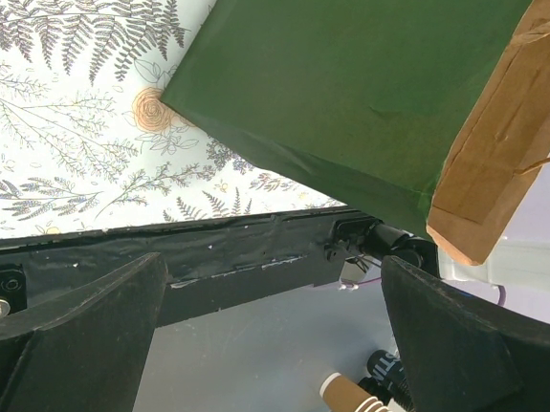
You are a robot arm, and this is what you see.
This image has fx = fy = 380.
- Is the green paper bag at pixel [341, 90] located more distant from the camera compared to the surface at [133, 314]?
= yes
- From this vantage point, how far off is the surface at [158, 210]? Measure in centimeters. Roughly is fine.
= 38
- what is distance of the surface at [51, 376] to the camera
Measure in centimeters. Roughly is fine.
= 7
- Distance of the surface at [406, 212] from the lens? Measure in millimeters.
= 176
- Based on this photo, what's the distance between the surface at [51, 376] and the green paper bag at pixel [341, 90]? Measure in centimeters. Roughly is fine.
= 17
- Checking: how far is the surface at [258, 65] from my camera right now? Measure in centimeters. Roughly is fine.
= 25
